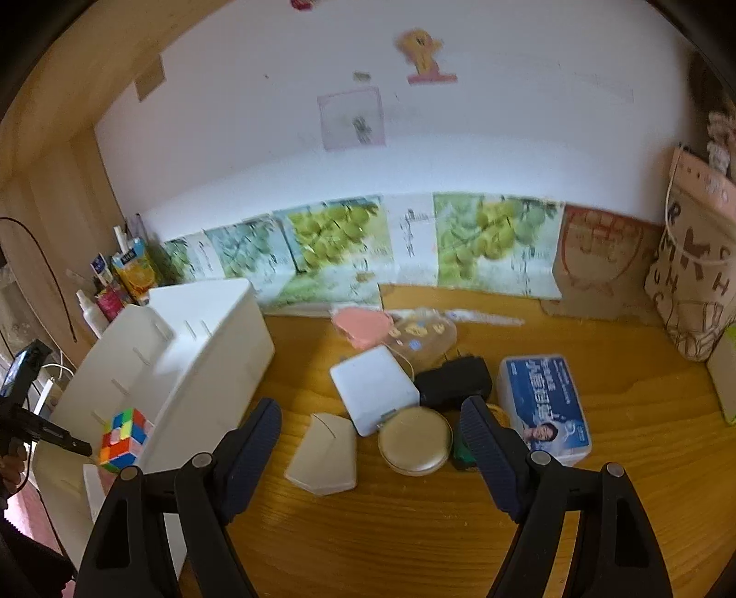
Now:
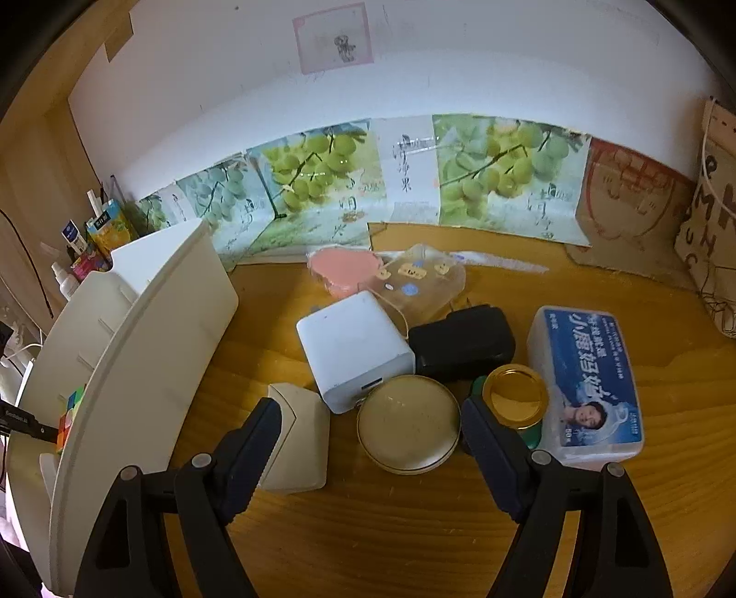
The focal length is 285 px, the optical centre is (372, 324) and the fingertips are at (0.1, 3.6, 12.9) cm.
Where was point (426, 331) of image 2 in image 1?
[427, 375]
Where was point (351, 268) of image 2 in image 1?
[369, 326]
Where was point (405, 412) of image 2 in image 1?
[412, 432]
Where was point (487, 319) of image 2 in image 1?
[471, 366]
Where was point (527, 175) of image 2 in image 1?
[510, 240]
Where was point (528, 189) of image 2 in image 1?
[511, 252]
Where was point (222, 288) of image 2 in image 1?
[263, 339]
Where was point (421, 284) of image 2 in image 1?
[423, 341]
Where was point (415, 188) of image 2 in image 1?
[417, 254]
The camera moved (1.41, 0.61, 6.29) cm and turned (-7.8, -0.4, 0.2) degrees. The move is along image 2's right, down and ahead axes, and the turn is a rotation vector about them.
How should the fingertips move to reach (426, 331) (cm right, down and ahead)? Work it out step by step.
Same point in image 1: (427, 375)
Lens distortion: small
Without the rotation = (427, 375) rotated by (7.8, 0.4, -0.2) degrees = (428, 336)
Disparity in y = 336 − 331 = 5 px, too small to triangulate
Depth by eye ≈ 15.7 cm
Right of the camera = (x − centre x) × depth / focal length = (426 − 372) × 15.7 / 285 = 3.0 cm
Down from the camera = (y − centre y) × depth / focal length = (331 − 324) × 15.7 / 285 = 0.4 cm
From the fingertips = (right, down, depth) − fingertips = (3.0, 0.4, 15.7) − (0.1, 3.6, 12.9) = (2.9, -3.2, 2.8) cm
Would closing now pinch that exact spot? no
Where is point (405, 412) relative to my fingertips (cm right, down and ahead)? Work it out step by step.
Same point in image 1: (412, 432)
Lens distortion: too large to triangulate
Depth by eye ≈ 13.7 cm
Right of the camera ≈ 1.7 cm
Down from the camera ≈ 4.4 cm
From the fingertips = (right, down, depth) − fingertips = (1.7, 4.4, 13.7) − (0.1, 3.6, 12.9) = (1.6, 0.8, 0.8) cm
Would closing now pinch that exact spot? maybe
